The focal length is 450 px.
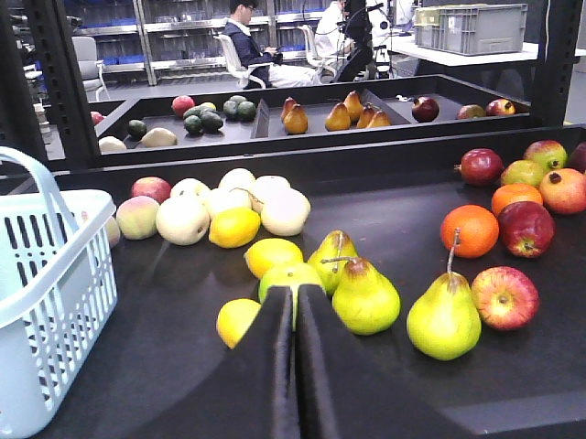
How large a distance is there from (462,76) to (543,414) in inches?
81.43

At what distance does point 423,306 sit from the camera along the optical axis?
18.92 inches

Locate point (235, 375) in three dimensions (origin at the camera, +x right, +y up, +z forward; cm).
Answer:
(-0.9, -2.8, 7.5)

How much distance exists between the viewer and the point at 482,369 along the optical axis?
467mm

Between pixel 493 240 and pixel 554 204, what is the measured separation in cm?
17.5

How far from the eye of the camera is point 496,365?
47.1cm

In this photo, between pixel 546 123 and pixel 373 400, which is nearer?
pixel 373 400

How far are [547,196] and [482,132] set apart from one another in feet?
1.304

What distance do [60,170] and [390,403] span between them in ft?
3.698

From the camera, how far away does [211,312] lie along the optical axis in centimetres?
58.8

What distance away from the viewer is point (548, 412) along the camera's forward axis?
33.4 centimetres

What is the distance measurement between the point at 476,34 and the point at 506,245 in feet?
6.048

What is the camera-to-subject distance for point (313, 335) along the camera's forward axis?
9.0cm

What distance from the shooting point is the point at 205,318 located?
575 mm

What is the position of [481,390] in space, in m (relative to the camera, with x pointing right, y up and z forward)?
(0.185, -0.180, 0.444)

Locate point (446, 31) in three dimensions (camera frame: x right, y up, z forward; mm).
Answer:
(819, 921, 2408)

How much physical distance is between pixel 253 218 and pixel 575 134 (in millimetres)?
763

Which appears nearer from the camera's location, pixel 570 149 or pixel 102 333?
pixel 102 333

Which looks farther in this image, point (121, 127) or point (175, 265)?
point (121, 127)

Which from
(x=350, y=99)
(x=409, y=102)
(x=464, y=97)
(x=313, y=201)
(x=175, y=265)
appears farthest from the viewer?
(x=409, y=102)

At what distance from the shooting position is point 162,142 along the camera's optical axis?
1196 mm

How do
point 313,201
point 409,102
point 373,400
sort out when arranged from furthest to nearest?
point 409,102
point 313,201
point 373,400

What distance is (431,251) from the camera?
2.263ft
